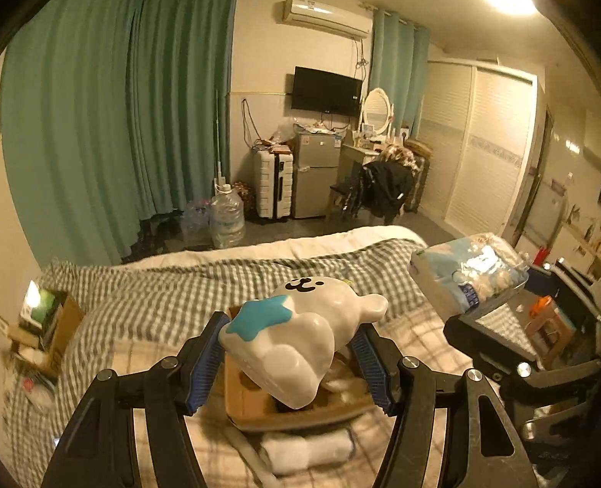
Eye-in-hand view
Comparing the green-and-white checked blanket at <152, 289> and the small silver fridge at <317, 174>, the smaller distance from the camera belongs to the green-and-white checked blanket.
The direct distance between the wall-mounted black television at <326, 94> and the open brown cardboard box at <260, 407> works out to 2.39 metres.
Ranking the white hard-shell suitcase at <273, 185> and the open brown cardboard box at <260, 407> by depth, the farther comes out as the white hard-shell suitcase.
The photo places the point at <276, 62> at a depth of 1.67 metres.
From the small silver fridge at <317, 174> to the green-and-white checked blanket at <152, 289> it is 1.80 metres.
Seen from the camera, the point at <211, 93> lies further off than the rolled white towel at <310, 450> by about 1.46 metres.
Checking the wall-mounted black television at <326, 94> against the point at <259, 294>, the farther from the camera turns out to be the wall-mounted black television at <326, 94>.
